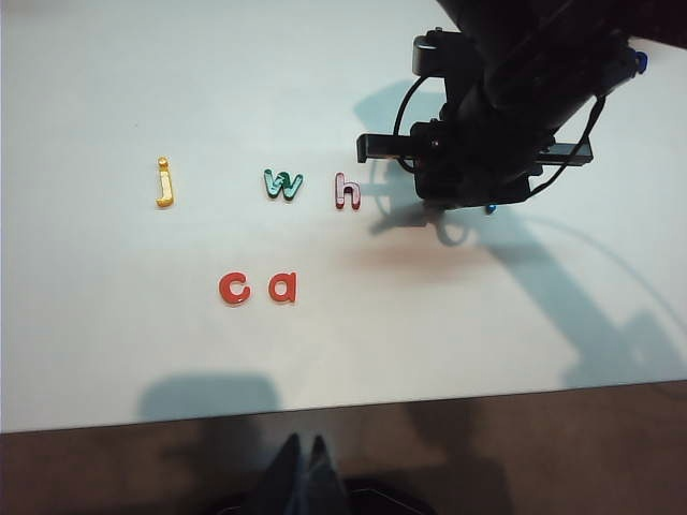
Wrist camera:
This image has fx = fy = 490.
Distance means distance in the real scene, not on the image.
distance between pixel (x=359, y=376) and pixel (x=335, y=315): 50 millimetres
front-most of pixel (x=532, y=227), pixel (x=33, y=193): Pixel (x=33, y=193)
pixel (x=242, y=274) depth value: 386 millimetres
pixel (x=126, y=112) z distance from camera: 419 millimetres
Euclidean pixel (x=126, y=112)–pixel (x=242, y=274): 177 millimetres
pixel (x=359, y=376) depth from viewpoint: 375 millimetres
sensor-to-pixel (x=546, y=354) distance: 404 millimetres
camera range to pixel (x=335, y=315): 388 millimetres
